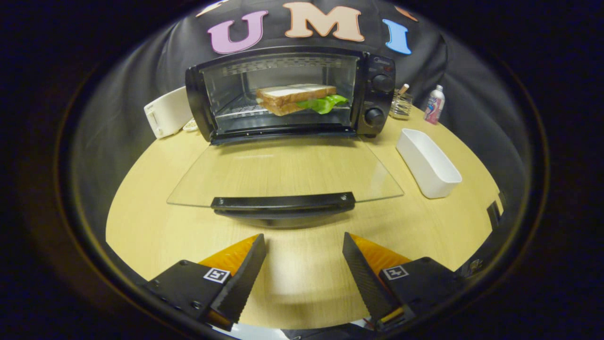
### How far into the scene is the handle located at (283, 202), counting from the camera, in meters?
0.140

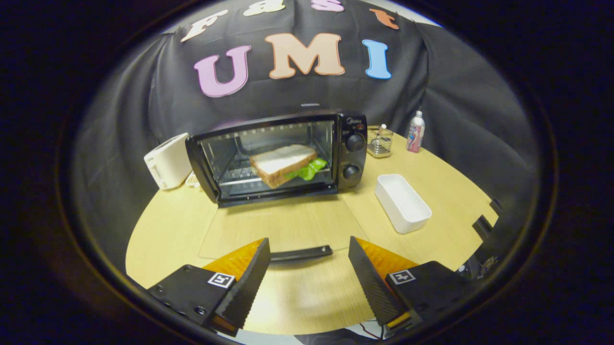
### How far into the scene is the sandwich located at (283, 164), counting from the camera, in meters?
0.262

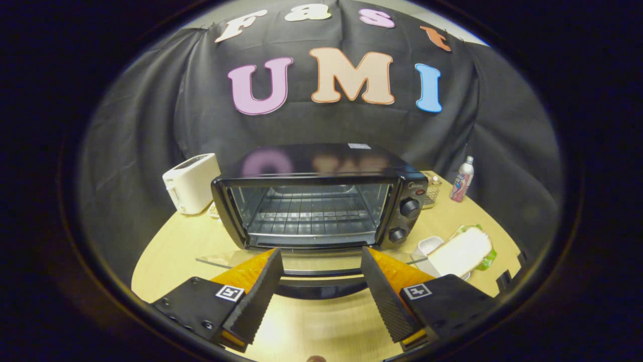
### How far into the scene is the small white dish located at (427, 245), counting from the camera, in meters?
0.283

